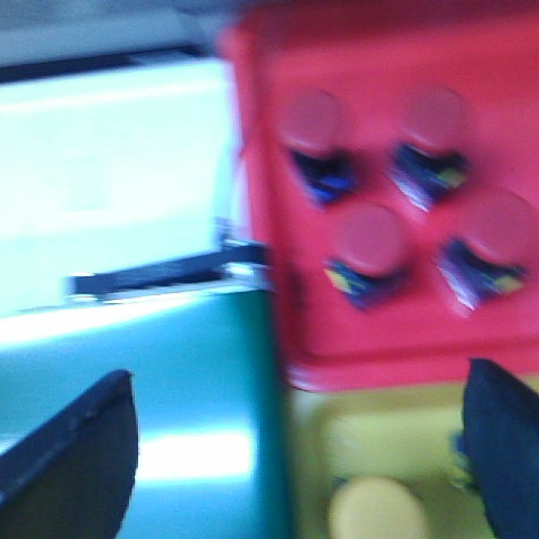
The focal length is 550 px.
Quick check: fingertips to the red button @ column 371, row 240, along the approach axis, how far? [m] approximately 0.161m
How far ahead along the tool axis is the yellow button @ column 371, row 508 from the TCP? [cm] approximately 8.6cm
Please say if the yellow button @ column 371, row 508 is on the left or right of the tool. right
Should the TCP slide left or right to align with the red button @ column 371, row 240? right
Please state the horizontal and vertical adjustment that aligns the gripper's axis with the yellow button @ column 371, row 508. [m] right by 0.028m, down by 0.112m
